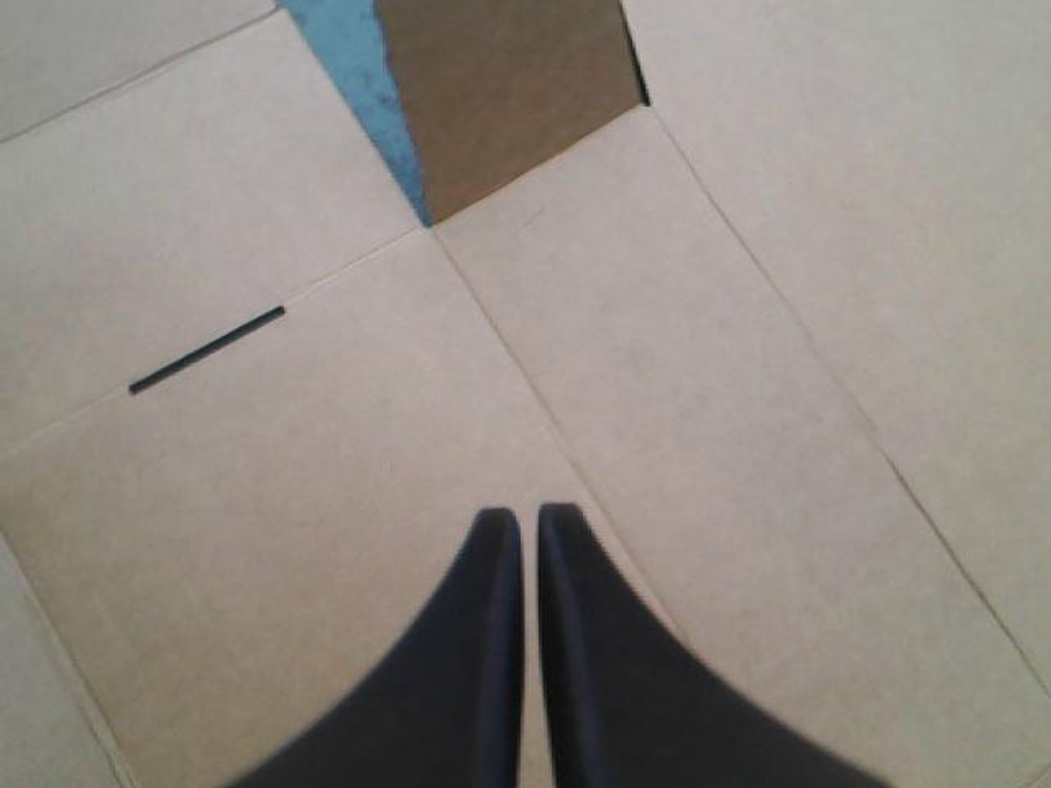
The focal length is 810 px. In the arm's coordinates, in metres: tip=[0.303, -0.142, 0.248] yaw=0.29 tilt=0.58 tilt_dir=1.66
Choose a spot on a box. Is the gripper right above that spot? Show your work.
Box: pixel (739, 412)
Spot straight below the gripper: (461, 543)
Offset right in the image ≈ 0.106 m
Offset up in the image ≈ 0.045 m
Image right, in the arm's axes = (cos(yaw), sin(yaw)) = (cos(0.29), sin(0.29)) = (0.958, 0.286)
Image up, in the arm's axes = (-sin(yaw), cos(yaw)) = (-0.286, 0.958)
Move = offset right * image right + offset up * image up = 0.106 * (0.958, 0.286) + 0.045 * (-0.286, 0.958) = (0.089, 0.073) m
Target = tip + move = (0.303, -0.142) + (0.089, 0.073) = (0.392, -0.069) m
Distance to move = sqrt(0.089^2 + 0.073^2) = 0.115 m
Lined up (within 0.02 m)? 0.115 >= 0.02, so no
